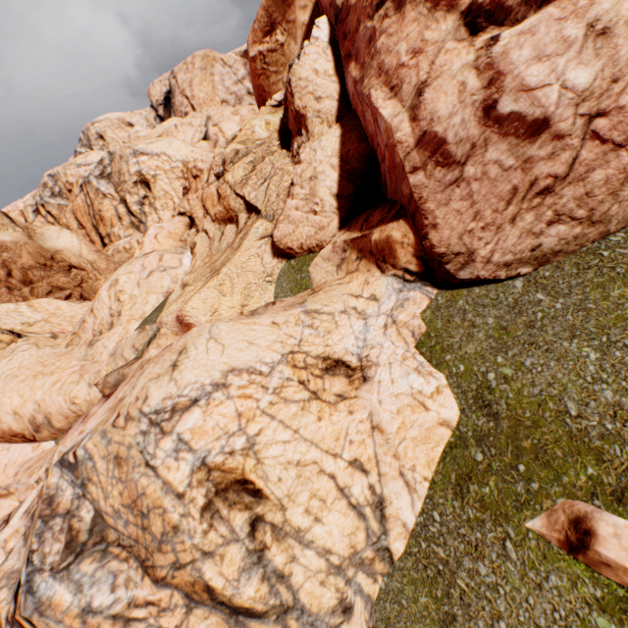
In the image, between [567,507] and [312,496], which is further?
[312,496]

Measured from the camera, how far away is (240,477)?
333 centimetres

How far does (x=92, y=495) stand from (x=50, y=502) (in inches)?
20.8

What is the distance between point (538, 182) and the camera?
3590 mm

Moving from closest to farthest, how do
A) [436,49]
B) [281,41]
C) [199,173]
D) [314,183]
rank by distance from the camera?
[436,49], [314,183], [281,41], [199,173]

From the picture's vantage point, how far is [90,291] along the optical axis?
75.8 feet

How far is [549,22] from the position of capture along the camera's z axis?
315cm

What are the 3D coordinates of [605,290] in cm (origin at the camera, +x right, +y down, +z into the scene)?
(299, -24, 321)

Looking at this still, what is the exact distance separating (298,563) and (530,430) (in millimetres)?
2767

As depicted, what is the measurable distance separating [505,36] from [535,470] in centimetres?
445

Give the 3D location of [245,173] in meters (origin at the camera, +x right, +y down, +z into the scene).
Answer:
(-1.72, -3.55, 7.91)

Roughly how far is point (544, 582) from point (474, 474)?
93 centimetres

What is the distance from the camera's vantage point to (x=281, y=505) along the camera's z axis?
133 inches

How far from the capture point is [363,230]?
533 cm

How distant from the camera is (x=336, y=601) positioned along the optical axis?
326cm

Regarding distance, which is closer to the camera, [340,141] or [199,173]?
[340,141]

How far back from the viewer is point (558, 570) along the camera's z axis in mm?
2713

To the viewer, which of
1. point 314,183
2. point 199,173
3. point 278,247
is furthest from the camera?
point 199,173

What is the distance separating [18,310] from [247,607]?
72.2 feet

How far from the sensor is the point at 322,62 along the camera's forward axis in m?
6.52

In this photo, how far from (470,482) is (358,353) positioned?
6.35ft

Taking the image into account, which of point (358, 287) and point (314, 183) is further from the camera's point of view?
point (314, 183)

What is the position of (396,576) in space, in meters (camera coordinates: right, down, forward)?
(0.92, 2.91, 3.48)
